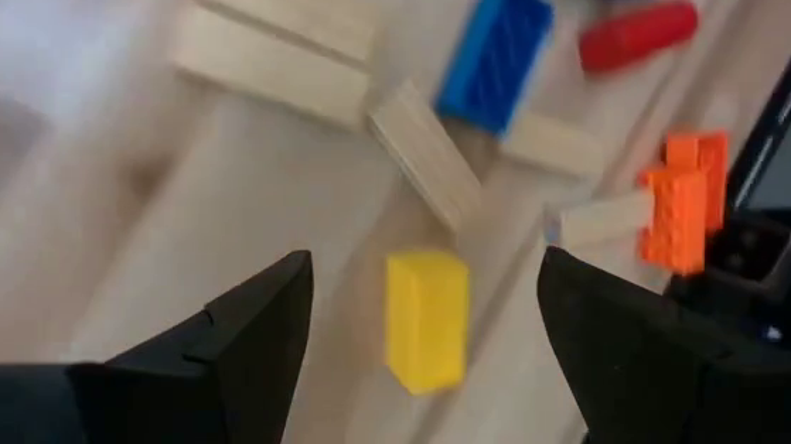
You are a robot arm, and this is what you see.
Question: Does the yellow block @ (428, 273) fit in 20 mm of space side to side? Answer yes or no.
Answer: No.

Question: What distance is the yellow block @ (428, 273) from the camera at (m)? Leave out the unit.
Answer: 0.21

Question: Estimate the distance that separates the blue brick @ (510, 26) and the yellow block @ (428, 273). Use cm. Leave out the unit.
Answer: 12

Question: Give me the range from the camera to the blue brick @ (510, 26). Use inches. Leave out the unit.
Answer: 8

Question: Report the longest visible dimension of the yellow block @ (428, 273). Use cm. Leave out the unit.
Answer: 7

